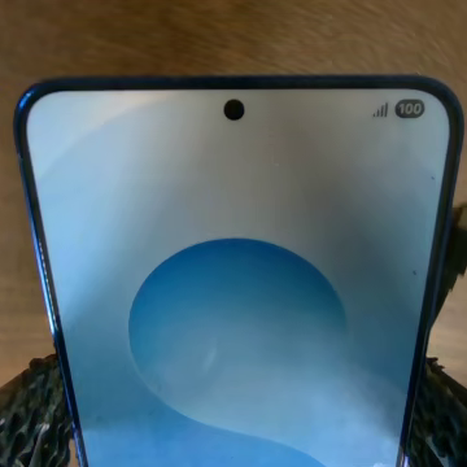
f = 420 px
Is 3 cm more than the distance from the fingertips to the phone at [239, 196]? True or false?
False
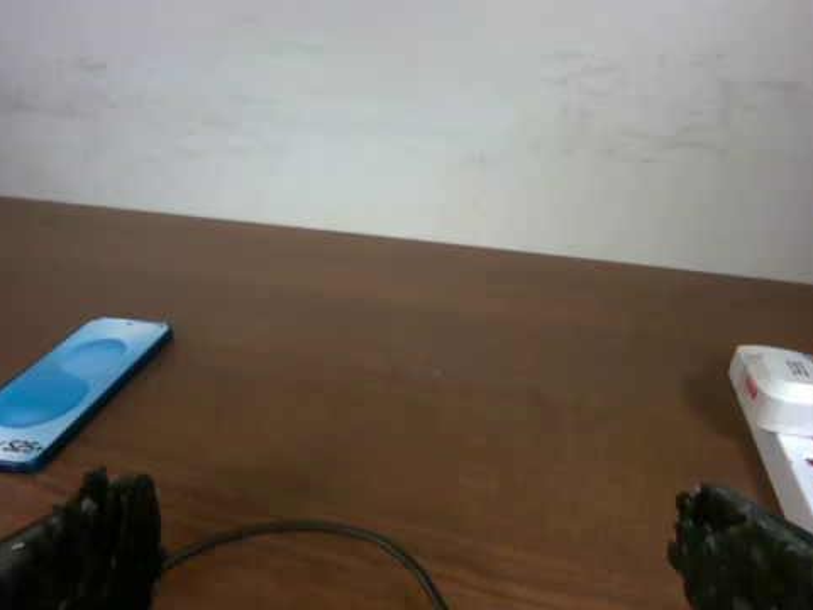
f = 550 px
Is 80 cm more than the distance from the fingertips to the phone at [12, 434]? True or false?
True
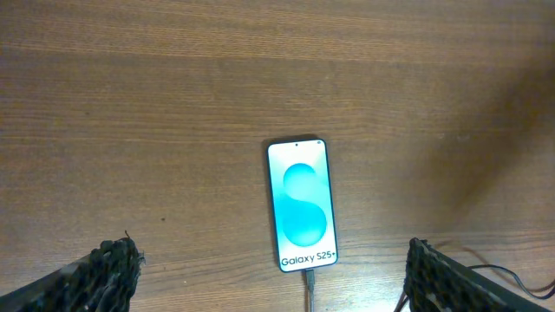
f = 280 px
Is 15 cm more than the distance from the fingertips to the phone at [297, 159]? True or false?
False
